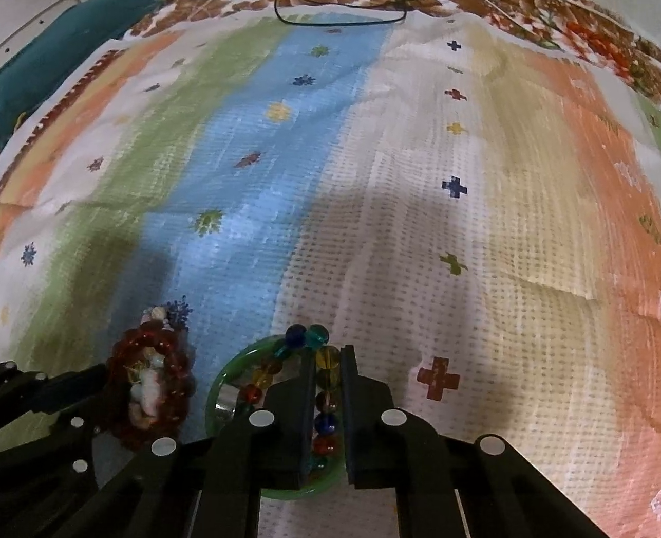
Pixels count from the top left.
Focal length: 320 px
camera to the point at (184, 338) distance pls 0.150 m
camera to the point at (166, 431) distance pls 0.126 m
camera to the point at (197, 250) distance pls 0.172 m
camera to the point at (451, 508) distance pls 0.045 m
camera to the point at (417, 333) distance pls 0.137 m
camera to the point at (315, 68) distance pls 0.263 m
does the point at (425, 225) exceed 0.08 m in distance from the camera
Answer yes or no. yes
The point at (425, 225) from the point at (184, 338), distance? 0.141 m
